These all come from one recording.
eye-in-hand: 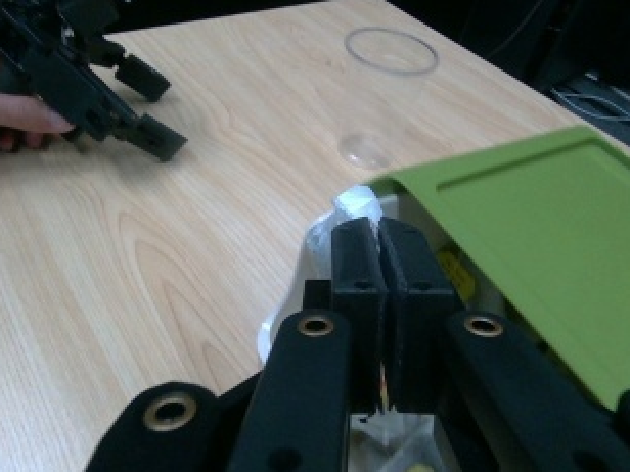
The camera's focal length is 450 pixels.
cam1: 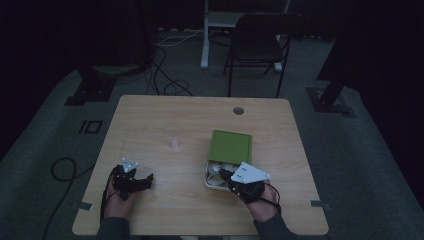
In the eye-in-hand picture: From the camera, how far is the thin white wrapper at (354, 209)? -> 13.1 centimeters, roughly.
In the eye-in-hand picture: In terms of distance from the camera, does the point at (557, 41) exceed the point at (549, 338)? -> yep
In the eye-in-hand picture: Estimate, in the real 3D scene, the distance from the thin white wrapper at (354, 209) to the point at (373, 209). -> Around 0.6 centimeters, point to point.
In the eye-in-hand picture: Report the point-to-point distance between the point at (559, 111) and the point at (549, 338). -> It's about 45.5 centimeters.
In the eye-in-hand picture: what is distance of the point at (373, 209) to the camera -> 13.2 centimeters or so.
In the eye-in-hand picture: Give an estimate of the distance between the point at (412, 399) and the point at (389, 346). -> That's roughly 1.0 centimeters.
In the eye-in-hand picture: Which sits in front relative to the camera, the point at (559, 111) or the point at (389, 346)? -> The point at (389, 346), I think.
